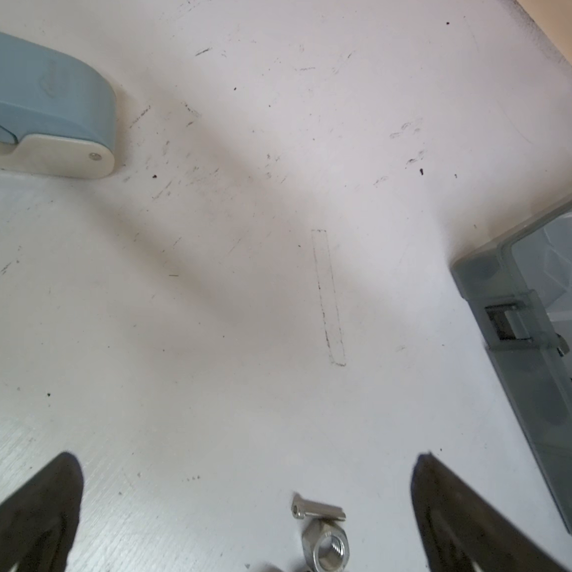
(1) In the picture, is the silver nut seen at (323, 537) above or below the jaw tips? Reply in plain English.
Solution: The silver nut seen at (323, 537) appears below the jaw tips in the picture.
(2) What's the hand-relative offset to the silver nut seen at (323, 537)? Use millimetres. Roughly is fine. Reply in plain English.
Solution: 44 millimetres to the right, 116 millimetres down and 47 millimetres forward, gripper frame.
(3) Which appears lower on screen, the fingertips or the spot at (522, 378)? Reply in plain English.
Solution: The fingertips are lower in the 2D image.
